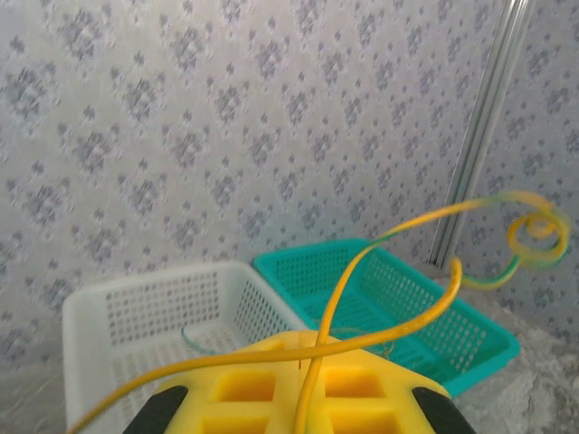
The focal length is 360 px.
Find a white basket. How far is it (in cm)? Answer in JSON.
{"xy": [123, 323], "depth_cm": 51.0}
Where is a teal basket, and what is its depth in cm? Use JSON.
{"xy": [461, 348], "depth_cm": 54.6}
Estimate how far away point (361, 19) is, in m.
0.558
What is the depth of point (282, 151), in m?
0.575
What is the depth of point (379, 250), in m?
0.694
